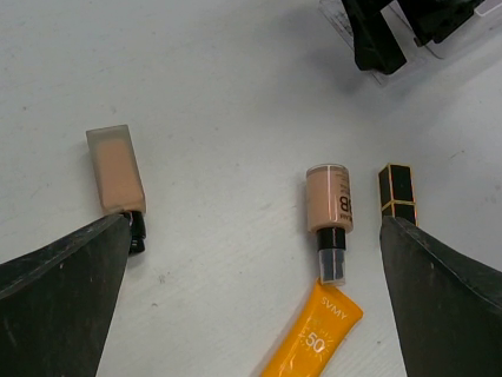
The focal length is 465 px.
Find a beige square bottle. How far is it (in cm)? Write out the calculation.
Position in the image: (115, 169)
Endpoints: (107, 128), (134, 254)
Span in the image = √((134 − 107)² + (254 − 128)²) = 129 px
Physical span ≈ 10.0 cm
Distance = focal length × physical span ÷ span in the image = 465 × 10.0 ÷ 129 = 36.0 cm
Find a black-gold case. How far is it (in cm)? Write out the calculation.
Position in the image: (396, 191)
Endpoints: (379, 195), (412, 194)
Span in the image = √((412 − 379)² + (195 − 194)²) = 33 px
Physical span ≈ 2.8 cm
Distance = focal length × physical span ÷ span in the image = 465 × 2.8 ÷ 33 = 39.5 cm
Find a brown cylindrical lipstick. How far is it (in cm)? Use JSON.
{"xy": [328, 198], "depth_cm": 36.8}
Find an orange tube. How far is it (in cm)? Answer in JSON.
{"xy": [307, 352], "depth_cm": 33.0}
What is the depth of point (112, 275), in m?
0.14
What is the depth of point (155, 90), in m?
0.41
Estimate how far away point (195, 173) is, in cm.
38.8
